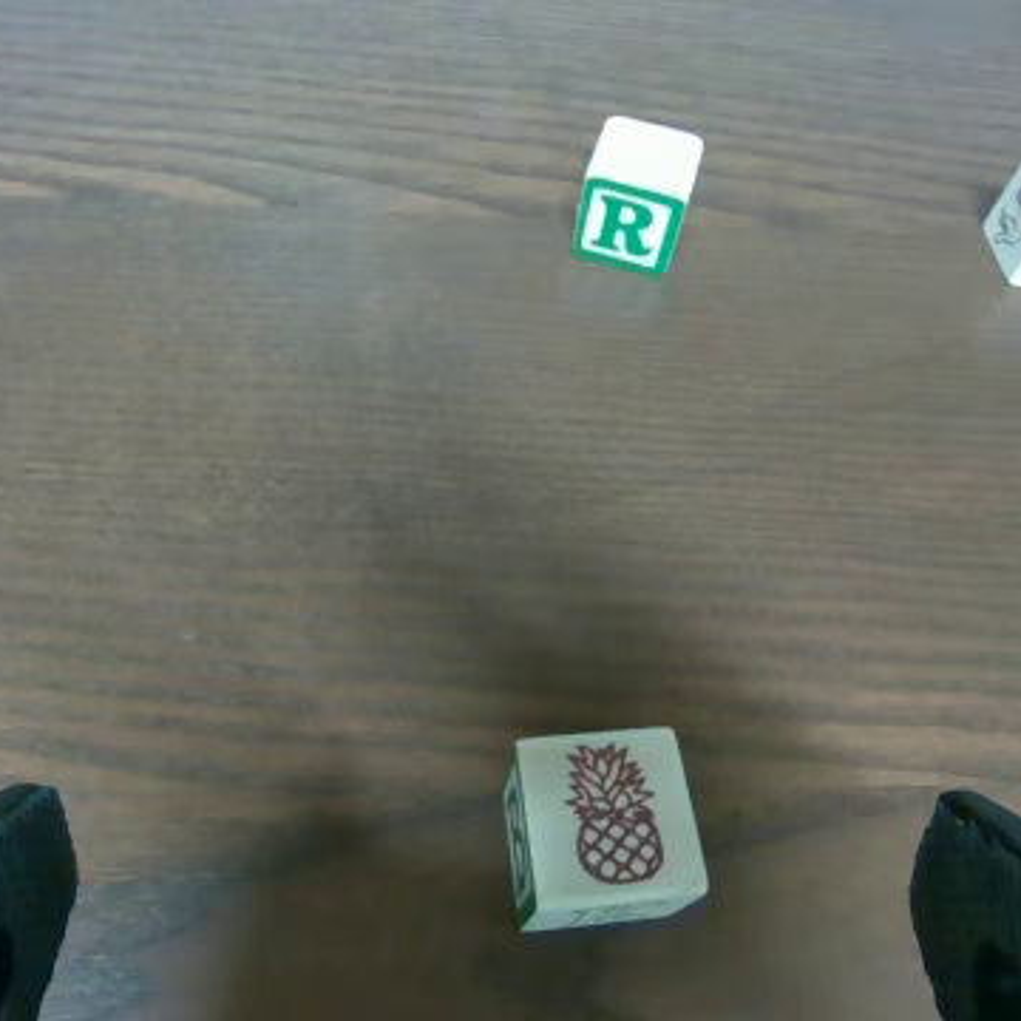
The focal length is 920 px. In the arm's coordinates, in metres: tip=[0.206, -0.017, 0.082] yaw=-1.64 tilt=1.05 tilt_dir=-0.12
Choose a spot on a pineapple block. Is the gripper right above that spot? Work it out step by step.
Pineapple block: pixel (608, 832)
Going straight down, the gripper lands at: (438, 966)
Gap right in the image ≈ 0.028 m
Gap up in the image ≈ 0.017 m
Image right, in the arm's axes = (cos(yaw), sin(yaw)) = (cos(-1.64), sin(-1.64)) = (-0.069, -0.998)
Image up, in the arm's axes = (-sin(yaw), cos(yaw)) = (0.998, -0.069)
Move = gap right · image right + gap up · image up = 0.028 · (-0.069, -0.998) + 0.017 · (0.998, -0.069) = (0.015, -0.029) m
Target = tip + move = (0.206, -0.017) + (0.015, -0.029) = (0.221, -0.046) m
Distance to move = √(0.015² + (-0.029)²) = 0.033 m
Lined up (within 0.02 m)? 0.033 ≥ 0.02, so no
